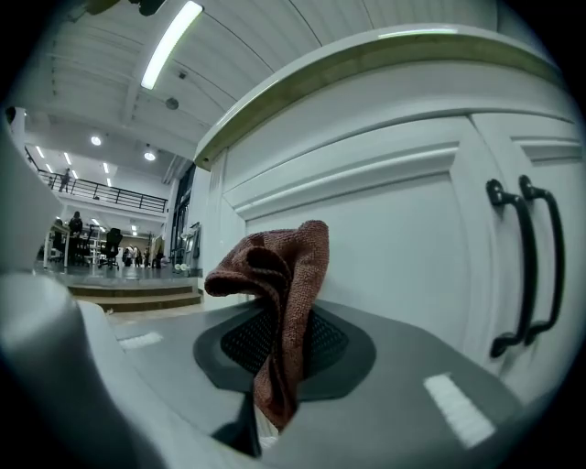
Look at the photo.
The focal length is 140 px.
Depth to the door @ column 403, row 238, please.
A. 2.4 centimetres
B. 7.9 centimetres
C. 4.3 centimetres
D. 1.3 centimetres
B.

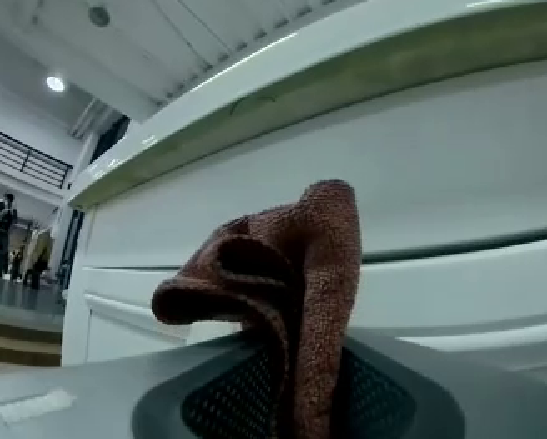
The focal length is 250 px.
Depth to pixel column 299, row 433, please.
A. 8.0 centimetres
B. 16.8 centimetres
A.

